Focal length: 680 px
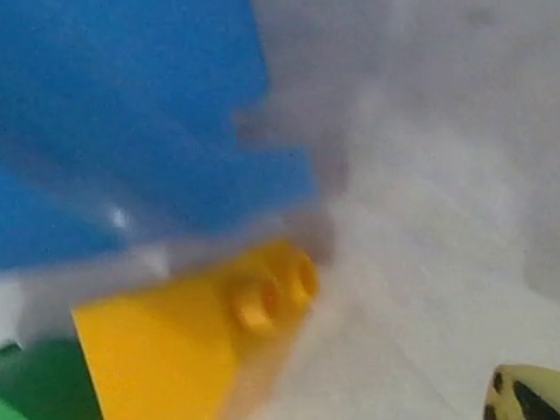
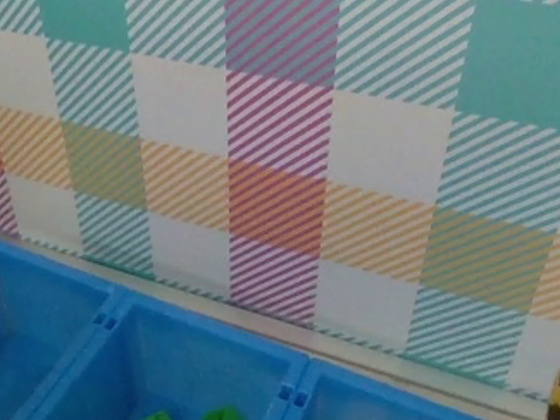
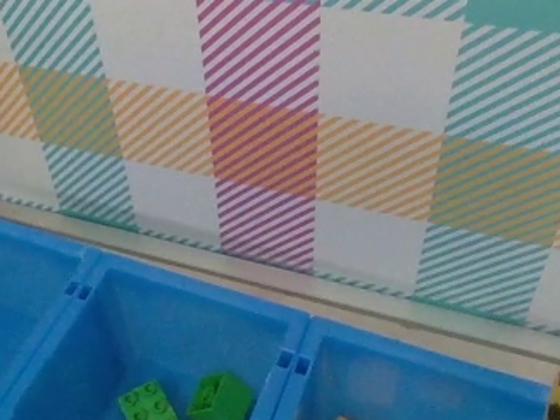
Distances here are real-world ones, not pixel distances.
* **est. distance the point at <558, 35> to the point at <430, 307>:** 10.9 inches
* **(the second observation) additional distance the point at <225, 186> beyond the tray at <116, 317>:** 3.5 inches
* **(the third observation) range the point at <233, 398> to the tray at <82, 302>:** 5.2 inches
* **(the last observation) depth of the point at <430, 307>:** 23.8 inches
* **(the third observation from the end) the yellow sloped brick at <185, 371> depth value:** 4.2 inches
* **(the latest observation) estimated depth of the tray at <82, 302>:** 17.6 inches
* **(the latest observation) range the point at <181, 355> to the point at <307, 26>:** 10.1 inches
